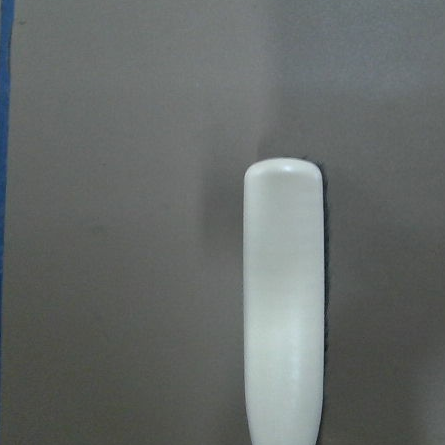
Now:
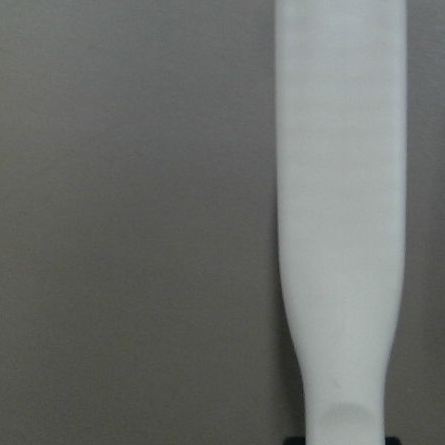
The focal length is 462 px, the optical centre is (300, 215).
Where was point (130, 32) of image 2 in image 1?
out of view
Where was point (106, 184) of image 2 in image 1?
out of view
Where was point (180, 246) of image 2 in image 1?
out of view
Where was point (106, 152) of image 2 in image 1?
out of view
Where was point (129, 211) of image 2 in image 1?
out of view
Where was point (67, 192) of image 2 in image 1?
out of view
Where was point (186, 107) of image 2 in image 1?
out of view
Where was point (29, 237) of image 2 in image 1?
out of view
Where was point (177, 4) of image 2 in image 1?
out of view
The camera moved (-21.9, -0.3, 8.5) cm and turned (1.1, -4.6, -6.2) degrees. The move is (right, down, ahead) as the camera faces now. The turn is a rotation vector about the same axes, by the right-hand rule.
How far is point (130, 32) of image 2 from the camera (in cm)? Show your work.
Match in image 1: out of view, so can't triangulate
Depth ≈ 26.8 cm
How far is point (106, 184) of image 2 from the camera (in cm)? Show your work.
Match in image 1: out of view, so can't triangulate
Depth ≈ 26.8 cm
